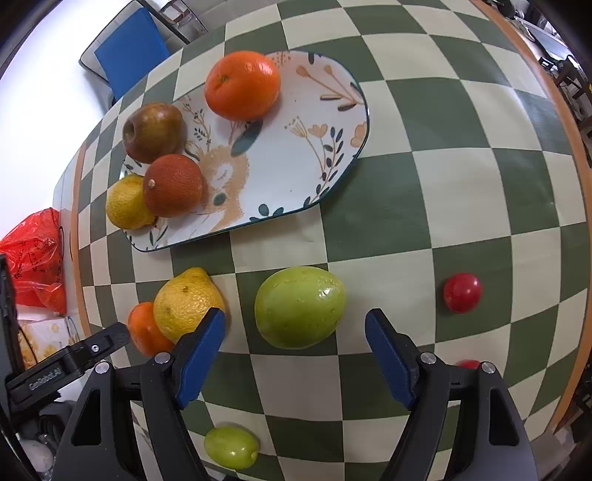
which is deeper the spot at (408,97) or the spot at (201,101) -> the spot at (201,101)
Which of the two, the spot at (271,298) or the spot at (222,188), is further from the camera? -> That would be the spot at (222,188).
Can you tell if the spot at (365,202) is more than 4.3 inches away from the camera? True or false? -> True
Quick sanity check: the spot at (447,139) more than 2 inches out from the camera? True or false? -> True
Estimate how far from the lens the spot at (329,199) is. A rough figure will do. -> 6 inches.
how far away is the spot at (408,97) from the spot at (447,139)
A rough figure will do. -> I'd say 2 inches.
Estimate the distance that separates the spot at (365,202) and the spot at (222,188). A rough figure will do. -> Looks like 5 inches.
